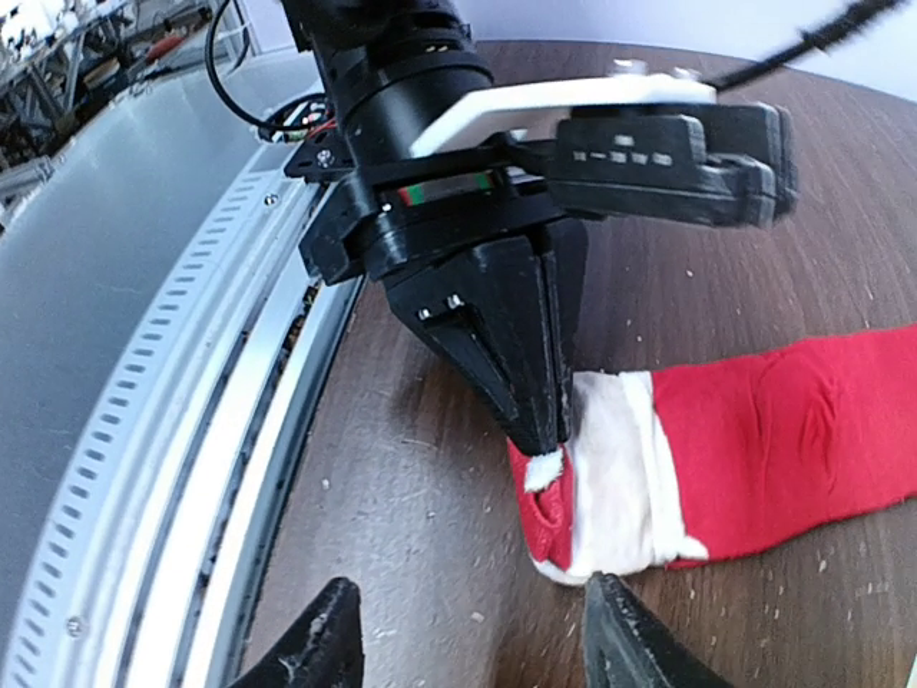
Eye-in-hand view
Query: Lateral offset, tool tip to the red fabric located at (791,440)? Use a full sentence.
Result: To be in line with the red fabric located at (791,440), the fingertips should slide 131 mm right.
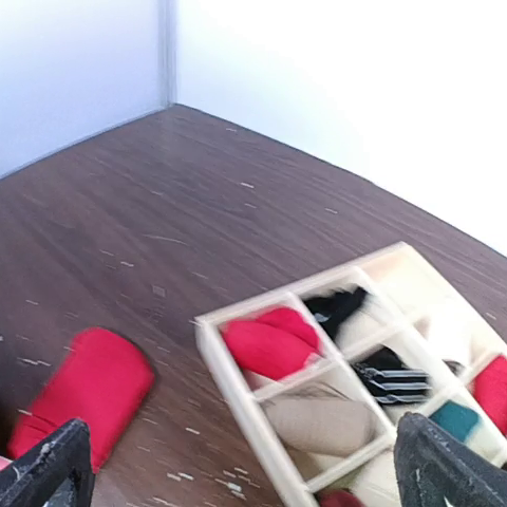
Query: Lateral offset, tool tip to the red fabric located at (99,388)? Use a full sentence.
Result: To be in line with the red fabric located at (99,388), the fingertips should slide 128 mm left.
